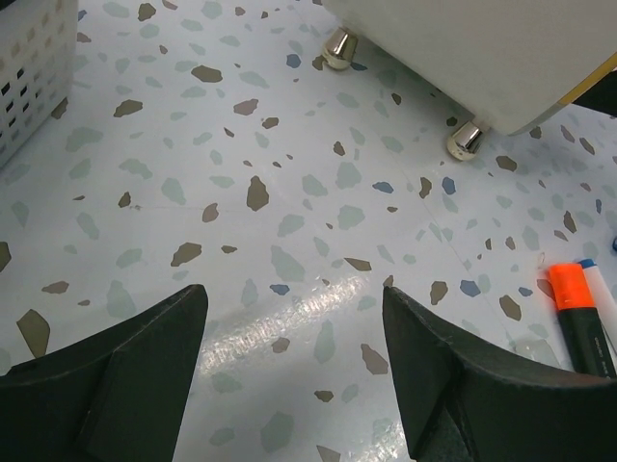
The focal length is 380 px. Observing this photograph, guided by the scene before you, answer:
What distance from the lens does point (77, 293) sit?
0.619 feet

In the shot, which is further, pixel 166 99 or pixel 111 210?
pixel 166 99

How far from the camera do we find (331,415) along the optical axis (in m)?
0.20

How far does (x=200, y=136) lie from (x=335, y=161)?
93 millimetres

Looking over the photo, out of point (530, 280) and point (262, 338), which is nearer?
point (262, 338)

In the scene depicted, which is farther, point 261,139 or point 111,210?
point 261,139

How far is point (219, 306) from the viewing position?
206mm

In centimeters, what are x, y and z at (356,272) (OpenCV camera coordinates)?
(2.6, 2.4, 23.7)

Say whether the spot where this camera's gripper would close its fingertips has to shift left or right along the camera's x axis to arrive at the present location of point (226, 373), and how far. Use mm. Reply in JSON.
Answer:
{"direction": "left", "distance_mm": 37}

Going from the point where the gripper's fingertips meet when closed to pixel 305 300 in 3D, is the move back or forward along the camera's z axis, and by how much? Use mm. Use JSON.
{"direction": "forward", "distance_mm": 72}

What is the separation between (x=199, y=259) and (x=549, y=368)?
7.04 inches

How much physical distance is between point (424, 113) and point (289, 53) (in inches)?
4.79

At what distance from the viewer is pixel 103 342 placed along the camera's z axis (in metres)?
0.09

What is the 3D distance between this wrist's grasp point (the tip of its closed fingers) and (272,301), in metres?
0.07

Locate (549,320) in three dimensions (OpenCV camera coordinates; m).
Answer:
(0.166, 0.061, 0.263)

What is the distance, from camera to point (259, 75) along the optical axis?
0.925 feet

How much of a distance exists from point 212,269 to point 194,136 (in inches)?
3.65

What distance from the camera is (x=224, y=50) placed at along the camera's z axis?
0.28 meters

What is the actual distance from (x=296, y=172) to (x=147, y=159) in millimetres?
94

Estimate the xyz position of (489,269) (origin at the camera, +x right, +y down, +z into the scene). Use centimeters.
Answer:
(12.4, 2.6, 26.7)

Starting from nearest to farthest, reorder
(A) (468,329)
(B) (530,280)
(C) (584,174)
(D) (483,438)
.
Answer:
(D) (483,438)
(A) (468,329)
(B) (530,280)
(C) (584,174)

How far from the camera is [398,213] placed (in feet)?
0.87

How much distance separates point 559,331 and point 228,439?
0.23 meters

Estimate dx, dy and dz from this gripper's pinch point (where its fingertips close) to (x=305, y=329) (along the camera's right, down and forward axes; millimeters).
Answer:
(3, 30, 65)

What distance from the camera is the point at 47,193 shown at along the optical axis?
0.20 metres

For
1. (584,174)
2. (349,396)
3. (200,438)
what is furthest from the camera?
(584,174)

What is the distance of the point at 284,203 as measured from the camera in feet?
0.80
